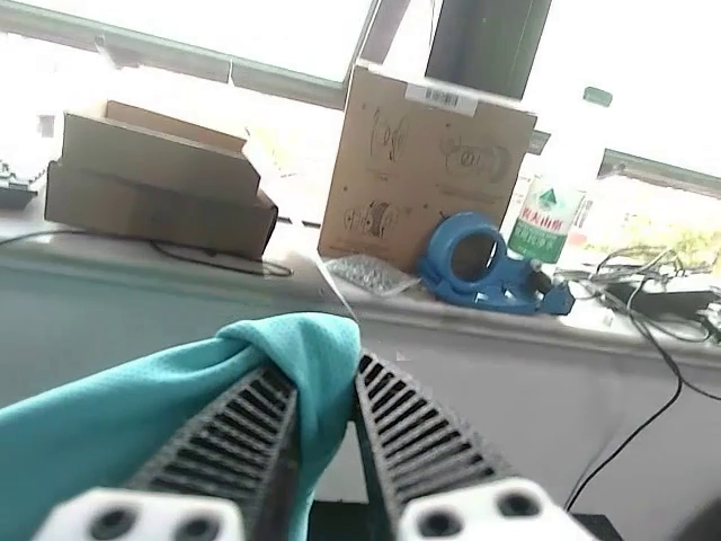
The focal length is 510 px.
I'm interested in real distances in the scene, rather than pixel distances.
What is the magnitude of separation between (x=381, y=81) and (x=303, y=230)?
20.4 centimetres

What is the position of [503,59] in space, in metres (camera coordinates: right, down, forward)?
(0.164, -0.225, 0.566)

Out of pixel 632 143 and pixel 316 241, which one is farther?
pixel 632 143

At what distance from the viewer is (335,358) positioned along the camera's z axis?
12.4 centimetres

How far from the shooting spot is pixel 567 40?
0.690 metres

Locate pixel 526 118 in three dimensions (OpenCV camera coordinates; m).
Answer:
(0.167, -0.140, 0.498)

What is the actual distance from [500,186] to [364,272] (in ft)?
0.543

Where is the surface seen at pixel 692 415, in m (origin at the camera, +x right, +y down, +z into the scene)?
(0.419, 0.188, 0.635)

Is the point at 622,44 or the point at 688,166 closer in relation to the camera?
the point at 622,44

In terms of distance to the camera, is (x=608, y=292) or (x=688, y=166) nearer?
(x=608, y=292)

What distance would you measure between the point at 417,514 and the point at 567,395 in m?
0.579

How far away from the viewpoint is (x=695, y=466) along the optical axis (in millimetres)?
671

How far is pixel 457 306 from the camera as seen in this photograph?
52.5 centimetres

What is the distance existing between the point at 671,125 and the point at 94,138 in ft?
2.690

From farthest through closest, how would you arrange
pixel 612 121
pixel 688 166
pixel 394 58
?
pixel 688 166, pixel 394 58, pixel 612 121

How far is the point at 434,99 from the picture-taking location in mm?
487

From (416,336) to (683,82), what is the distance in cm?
59.4

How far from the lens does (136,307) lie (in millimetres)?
454

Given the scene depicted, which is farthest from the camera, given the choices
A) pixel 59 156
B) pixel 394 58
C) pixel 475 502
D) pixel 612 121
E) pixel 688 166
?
pixel 688 166

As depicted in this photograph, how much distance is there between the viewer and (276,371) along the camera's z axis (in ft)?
0.387

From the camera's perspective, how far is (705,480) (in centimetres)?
68.6

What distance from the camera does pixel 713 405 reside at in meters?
0.635

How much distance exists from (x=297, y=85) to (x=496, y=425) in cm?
51.1
